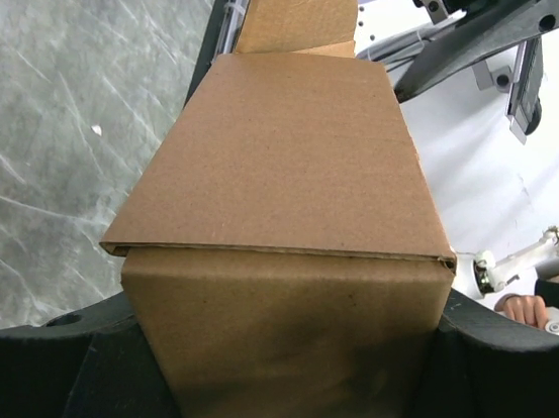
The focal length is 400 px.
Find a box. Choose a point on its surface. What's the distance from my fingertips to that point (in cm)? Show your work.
Where the fingertips would meet: pixel (304, 251), depth ≈ 14.9 cm
Box: pixel (277, 232), depth ≈ 6.9 cm
Ahead = object depth - fingertip depth = 6.9 - 14.9 = -8.0 cm
Right of the fingertips ≈ -0.2 cm
Down from the fingertips ≈ -1.3 cm
Total distance = √(ahead² + right² + down²) = √((-8.0)² + (-0.2)² + (-1.3)²) = 8.1 cm
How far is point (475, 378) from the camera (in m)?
0.055
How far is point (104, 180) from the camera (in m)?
0.344
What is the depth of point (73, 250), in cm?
30.6
